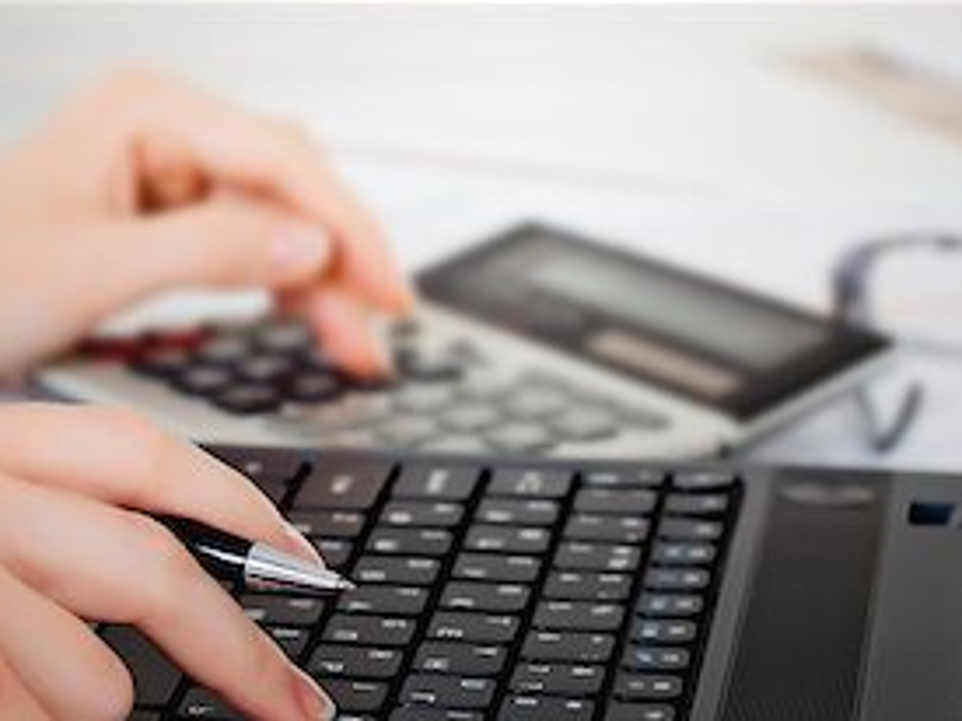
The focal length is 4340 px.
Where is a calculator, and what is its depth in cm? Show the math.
Position in the image: (501, 365)
Edges: (40, 379), (886, 344)
Size in the image = √((886 − 40)² + (379 − 344)²) = 847 px
Real size ≈ 18.1 cm
Depth = focal length × real size ÷ size in the image = 4340 × 18.1 ÷ 847 = 92.7 cm
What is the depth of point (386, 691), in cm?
74.2
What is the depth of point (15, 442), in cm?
72.8
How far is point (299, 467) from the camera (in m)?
0.839
